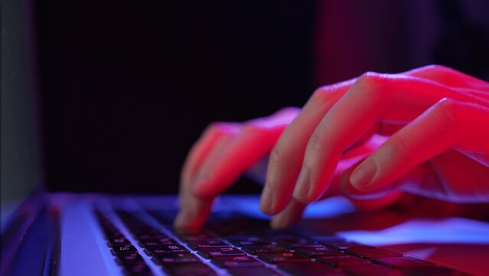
The keyboard key @ <402, 262>, length end to end? Answer: 1.7 cm end to end.
